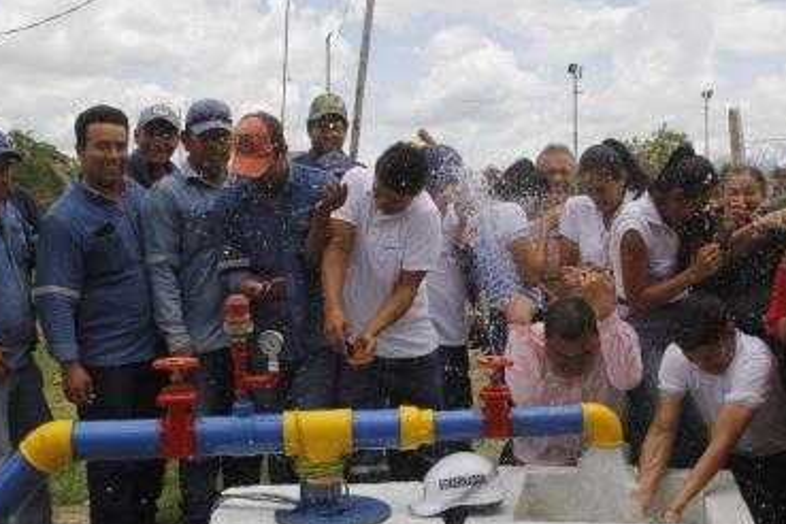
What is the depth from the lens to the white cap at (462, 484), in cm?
351.2
